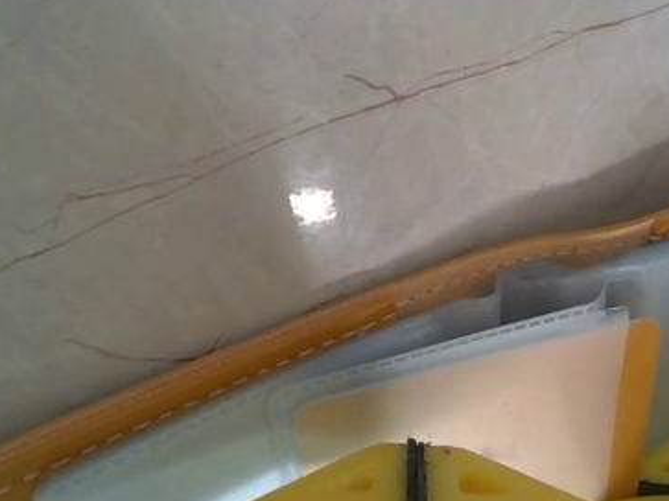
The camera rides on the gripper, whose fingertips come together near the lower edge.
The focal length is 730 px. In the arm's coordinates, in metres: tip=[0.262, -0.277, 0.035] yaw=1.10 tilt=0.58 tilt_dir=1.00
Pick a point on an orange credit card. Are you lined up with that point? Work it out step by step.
Orange credit card: at (480, 393)
Where the gripper would land: (390, 453)
Error right in the image ≈ 0.012 m
Error up in the image ≈ 0.007 m
Image right, in the arm's axes = (cos(yaw), sin(yaw)) = (cos(1.10), sin(1.10)) = (0.454, 0.891)
Image up, in the arm's axes = (-sin(yaw), cos(yaw)) = (-0.891, 0.454)
Move = error right * image right + error up * image up = 0.012 * (0.454, 0.891) + 0.007 * (-0.891, 0.454) = (-0.001, 0.014) m
Goal = tip + move = (0.262, -0.277) + (-0.001, 0.014) = (0.261, -0.263) m
Length of the move = sqrt((-0.001)^2 + 0.014^2) = 0.014 m
Lined up (within 0.02 m)? 0.014 < 0.02, so yes
